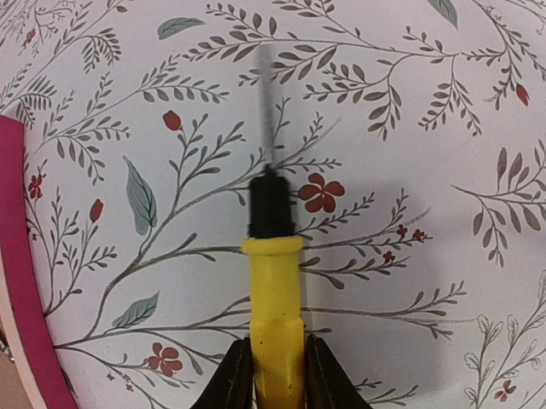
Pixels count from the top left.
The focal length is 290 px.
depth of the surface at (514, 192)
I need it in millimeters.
91 millimeters.
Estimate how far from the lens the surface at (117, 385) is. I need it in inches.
4.0 inches.
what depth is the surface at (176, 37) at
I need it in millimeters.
110 millimeters.
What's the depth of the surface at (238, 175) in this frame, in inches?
4.0 inches.
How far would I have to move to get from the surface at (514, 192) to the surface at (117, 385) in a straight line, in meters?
0.191 meters.
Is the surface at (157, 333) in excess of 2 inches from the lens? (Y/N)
Y.
